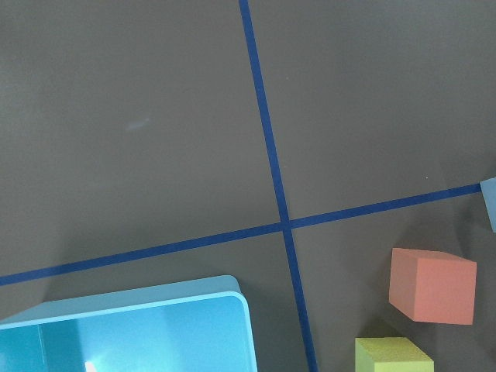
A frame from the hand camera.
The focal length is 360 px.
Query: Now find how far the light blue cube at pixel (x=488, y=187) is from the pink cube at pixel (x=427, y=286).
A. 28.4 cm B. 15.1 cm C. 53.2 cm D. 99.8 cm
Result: B.
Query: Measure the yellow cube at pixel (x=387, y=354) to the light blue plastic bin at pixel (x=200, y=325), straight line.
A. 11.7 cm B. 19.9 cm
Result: B.
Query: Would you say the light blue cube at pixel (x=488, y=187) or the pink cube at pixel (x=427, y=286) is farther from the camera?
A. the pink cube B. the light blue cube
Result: B.
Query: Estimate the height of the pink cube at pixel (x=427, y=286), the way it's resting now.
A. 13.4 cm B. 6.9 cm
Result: B.
